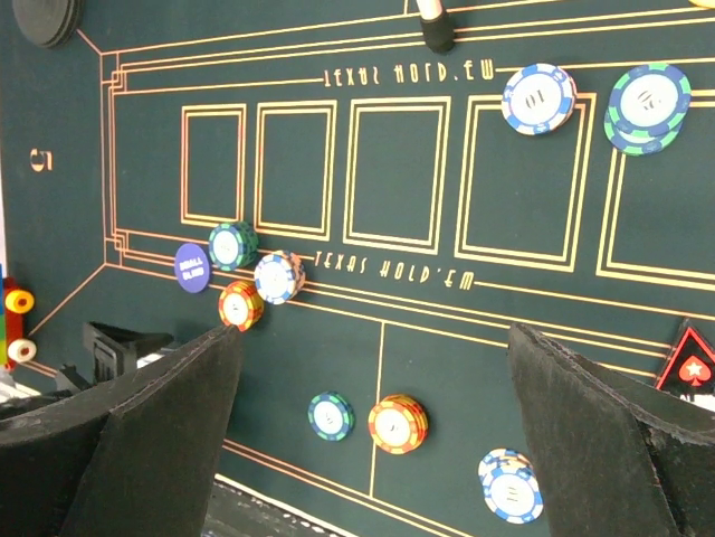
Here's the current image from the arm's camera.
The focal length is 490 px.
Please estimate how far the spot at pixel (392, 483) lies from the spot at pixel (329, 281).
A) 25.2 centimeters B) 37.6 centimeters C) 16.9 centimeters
C
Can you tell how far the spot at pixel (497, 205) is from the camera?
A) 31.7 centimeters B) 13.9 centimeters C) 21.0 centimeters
A
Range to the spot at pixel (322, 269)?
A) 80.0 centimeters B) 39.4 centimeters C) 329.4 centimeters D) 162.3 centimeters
B
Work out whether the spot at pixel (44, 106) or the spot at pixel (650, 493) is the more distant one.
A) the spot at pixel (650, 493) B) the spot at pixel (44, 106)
B
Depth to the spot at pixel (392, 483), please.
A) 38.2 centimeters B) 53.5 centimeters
A
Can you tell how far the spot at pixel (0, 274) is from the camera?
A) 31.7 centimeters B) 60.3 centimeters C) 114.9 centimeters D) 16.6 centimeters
B
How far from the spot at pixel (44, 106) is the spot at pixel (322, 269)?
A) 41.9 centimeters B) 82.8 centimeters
A
